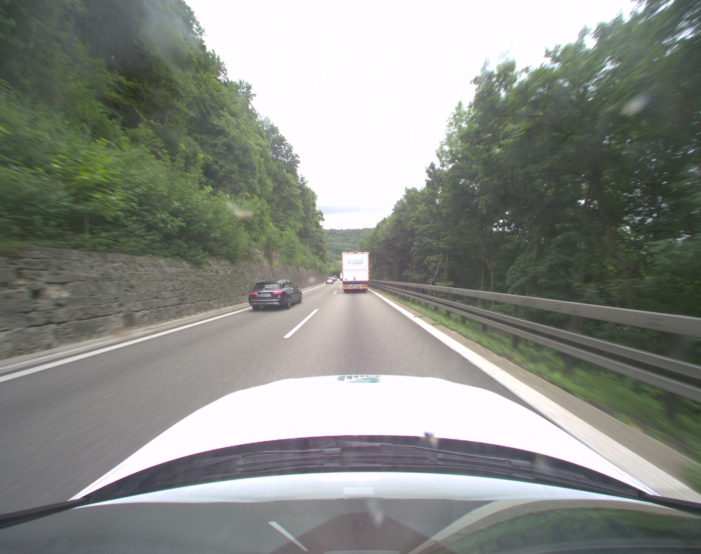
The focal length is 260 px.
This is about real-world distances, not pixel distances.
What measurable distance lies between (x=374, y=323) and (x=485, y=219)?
13.6m

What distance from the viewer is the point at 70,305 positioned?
6.44 m

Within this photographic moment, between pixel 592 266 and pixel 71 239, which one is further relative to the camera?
pixel 592 266

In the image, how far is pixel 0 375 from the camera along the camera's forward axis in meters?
4.45

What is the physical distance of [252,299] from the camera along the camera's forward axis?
438 inches

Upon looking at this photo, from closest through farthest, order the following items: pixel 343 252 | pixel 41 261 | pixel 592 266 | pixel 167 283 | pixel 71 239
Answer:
pixel 41 261
pixel 71 239
pixel 167 283
pixel 592 266
pixel 343 252

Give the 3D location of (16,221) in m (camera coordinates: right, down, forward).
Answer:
(-7.67, -1.19, 5.94)

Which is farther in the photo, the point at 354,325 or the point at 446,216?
the point at 446,216

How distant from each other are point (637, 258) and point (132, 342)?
1434 cm

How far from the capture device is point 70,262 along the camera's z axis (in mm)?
6705

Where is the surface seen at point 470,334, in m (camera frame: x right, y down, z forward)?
(2.91, 1.46, 6.60)

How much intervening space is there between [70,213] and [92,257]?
4.02 ft

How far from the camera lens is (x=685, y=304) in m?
8.27

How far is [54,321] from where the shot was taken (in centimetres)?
601

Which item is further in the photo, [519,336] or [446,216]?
[446,216]

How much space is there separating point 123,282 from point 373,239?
2165 inches

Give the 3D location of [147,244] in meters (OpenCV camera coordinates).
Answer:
(-7.54, -1.12, 9.53)

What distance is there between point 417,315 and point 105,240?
10701 millimetres

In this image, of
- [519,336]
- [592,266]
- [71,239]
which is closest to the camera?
[519,336]

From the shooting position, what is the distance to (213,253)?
14.3 metres

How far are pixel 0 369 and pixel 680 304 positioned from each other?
602 inches

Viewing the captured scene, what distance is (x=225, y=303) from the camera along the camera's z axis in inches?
547

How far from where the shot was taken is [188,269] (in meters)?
11.4
